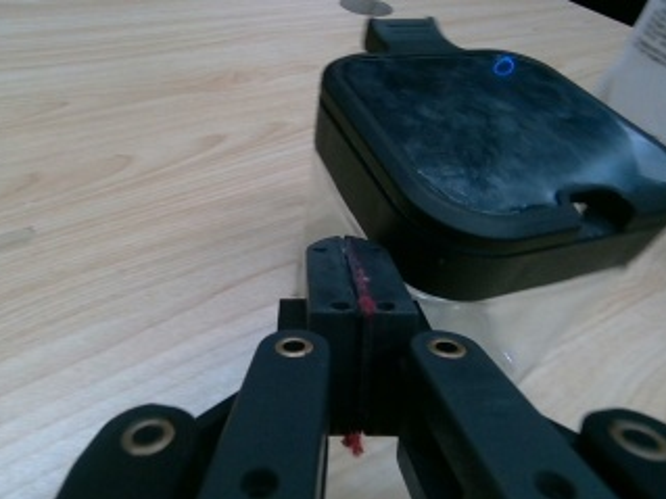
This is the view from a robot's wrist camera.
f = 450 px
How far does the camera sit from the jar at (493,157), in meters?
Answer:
Depth: 0.100 meters.
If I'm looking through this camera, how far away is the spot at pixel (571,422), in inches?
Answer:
I'd say 6.1 inches.
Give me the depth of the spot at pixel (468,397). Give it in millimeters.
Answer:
That's 62 millimeters.
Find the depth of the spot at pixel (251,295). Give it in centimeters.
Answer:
The camera is 17.2 centimeters from the spot at pixel (251,295).
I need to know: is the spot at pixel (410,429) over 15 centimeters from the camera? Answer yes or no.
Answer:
No
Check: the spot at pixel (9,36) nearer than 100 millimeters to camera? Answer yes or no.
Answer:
No
